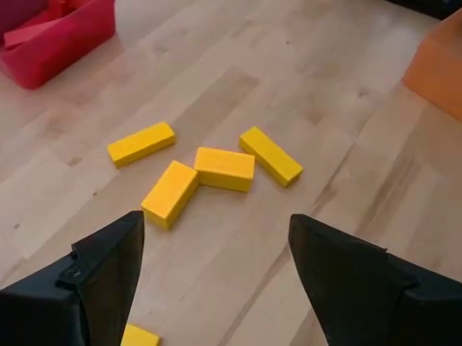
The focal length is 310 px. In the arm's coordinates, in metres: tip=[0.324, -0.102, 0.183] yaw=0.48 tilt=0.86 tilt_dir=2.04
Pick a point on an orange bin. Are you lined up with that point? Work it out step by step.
Orange bin: at (449, 75)
Where the gripper would land if it went straight down: (195, 304)
Gap right in the image ≈ 0.297 m
Gap up in the image ≈ 0.245 m
Image right, in the arm's axes = (cos(yaw), sin(yaw)) = (cos(0.48), sin(0.48)) = (0.887, 0.462)
Image up, in the arm's axes = (-sin(yaw), cos(yaw)) = (-0.462, 0.887)
Move = gap right × image right + gap up × image up = 0.297 × (0.887, 0.462) + 0.245 × (-0.462, 0.887) = (0.150, 0.355) m
New position = tip + move = (0.324, -0.102) + (0.150, 0.355) = (0.474, 0.253) m
Distance to move = √(0.150² + 0.355²) = 0.385 m
Lined up (within 0.02 m)? 0.385 ≥ 0.02, so no
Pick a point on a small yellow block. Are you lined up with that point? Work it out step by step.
Small yellow block: at (224, 166)
Where the gripper would land if it went straight down: (195, 304)
Gap right in the image ≈ 0.029 m
Gap up in the image ≈ 0.128 m
Image right, in the arm's axes = (cos(yaw), sin(yaw)) = (cos(0.48), sin(0.48)) = (0.887, 0.462)
Image up, in the arm's axes = (-sin(yaw), cos(yaw)) = (-0.462, 0.887)
Move = gap right × image right + gap up × image up = 0.029 × (0.887, 0.462) + 0.128 × (-0.462, 0.887) = (-0.033, 0.127) m
New position = tip + move = (0.324, -0.102) + (-0.033, 0.127) = (0.291, 0.025) m
Distance to move = √((-0.033)² + 0.127²) = 0.131 m
Lined up (within 0.02 m)? 0.131 ≥ 0.02, so no
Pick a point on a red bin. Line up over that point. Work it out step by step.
Red bin: at (32, 62)
Where the gripper would land if it went straight down: (195, 304)
Gap right in the image ≈ -0.203 m
Gap up in the image ≈ 0.278 m
Image right, in the arm's axes = (cos(yaw), sin(yaw)) = (cos(0.48), sin(0.48)) = (0.887, 0.462)
Image up, in the arm's axes = (-sin(yaw), cos(yaw)) = (-0.462, 0.887)
Move = gap right × image right + gap up × image up = -0.203 × (0.887, 0.462) + 0.278 × (-0.462, 0.887) = (-0.308, 0.153) m
New position = tip + move = (0.324, -0.102) + (-0.308, 0.153) = (0.016, 0.051) m
Distance to move = √((-0.308)² + 0.153²) = 0.344 m
Lined up already (within 0.02 m)? 0.344 ≥ 0.02, so no
